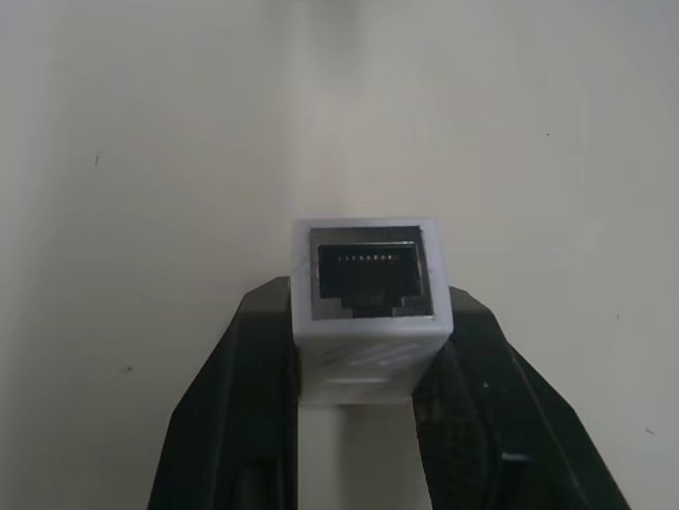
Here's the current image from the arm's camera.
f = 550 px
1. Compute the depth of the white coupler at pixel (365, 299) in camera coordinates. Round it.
7 cm.
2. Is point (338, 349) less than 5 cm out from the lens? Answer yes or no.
No.
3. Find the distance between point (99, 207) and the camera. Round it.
11 cm.
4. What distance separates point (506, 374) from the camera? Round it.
7 cm.
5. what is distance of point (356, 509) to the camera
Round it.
9 cm.
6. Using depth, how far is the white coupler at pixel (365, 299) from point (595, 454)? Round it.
3 cm.
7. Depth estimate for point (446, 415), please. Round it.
7 cm.
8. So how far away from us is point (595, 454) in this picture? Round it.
6 cm.
